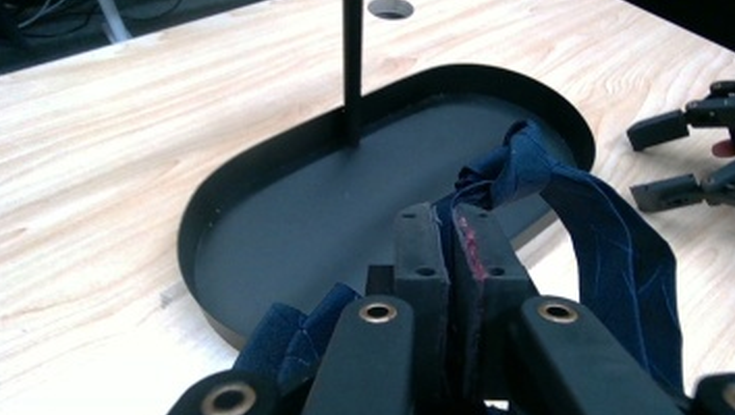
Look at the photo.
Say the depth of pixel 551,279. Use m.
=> Roughly 0.274 m.
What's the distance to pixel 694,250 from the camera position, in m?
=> Roughly 0.290 m.
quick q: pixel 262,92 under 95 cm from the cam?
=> Yes.
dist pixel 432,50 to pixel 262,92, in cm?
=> Roughly 16.9 cm.
